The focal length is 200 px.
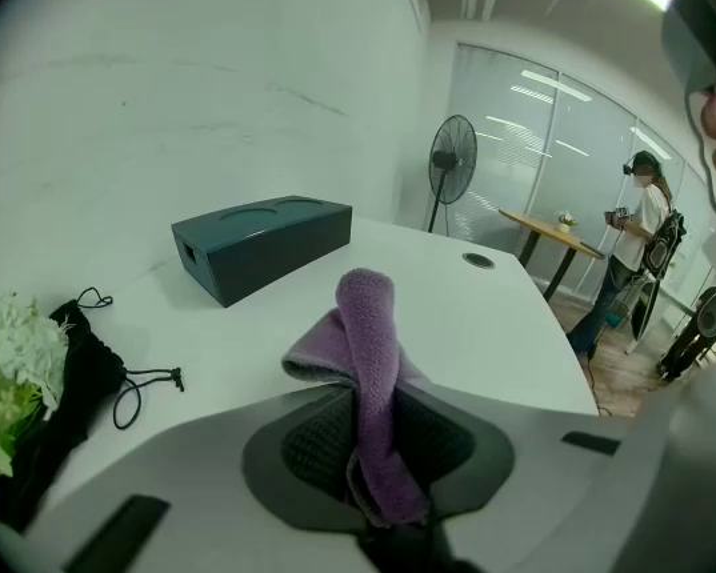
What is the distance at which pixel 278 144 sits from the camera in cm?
39.9

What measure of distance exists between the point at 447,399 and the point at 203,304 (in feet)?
0.82

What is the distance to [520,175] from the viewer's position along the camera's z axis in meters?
1.51

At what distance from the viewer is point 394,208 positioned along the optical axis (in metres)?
1.80

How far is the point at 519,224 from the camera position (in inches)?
68.87

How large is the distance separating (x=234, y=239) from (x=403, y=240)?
0.32 metres

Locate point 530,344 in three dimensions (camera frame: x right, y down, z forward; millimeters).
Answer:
(196, 67, 181)

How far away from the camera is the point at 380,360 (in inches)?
3.71

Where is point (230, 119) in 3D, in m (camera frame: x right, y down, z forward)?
(-0.238, -0.303, 0.271)

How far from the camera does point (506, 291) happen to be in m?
0.27

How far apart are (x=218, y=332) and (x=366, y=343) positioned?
159 millimetres

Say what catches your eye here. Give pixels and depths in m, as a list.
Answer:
- purple cloth (368,384): 0.090 m

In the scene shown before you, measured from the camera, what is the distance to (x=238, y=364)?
5.83 inches

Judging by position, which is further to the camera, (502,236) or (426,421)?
(502,236)

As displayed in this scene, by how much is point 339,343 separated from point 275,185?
0.48 m

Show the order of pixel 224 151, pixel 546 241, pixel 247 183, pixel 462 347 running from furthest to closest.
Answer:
pixel 546 241 → pixel 247 183 → pixel 224 151 → pixel 462 347

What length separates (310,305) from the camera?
0.22 metres
